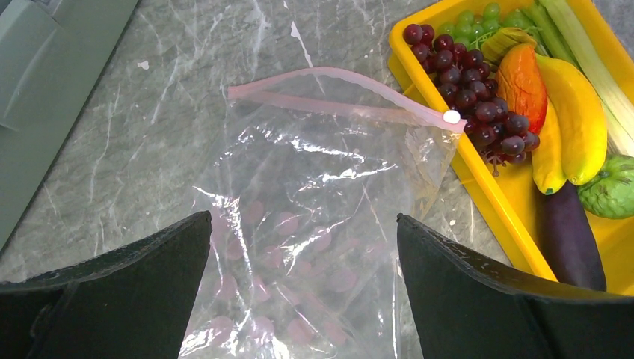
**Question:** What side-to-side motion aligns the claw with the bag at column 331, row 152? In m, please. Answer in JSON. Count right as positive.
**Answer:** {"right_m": 0.022}

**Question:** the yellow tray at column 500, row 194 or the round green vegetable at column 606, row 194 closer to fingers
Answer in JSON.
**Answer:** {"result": "yellow tray"}

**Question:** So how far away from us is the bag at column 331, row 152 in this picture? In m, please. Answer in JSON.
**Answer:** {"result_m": 0.375}

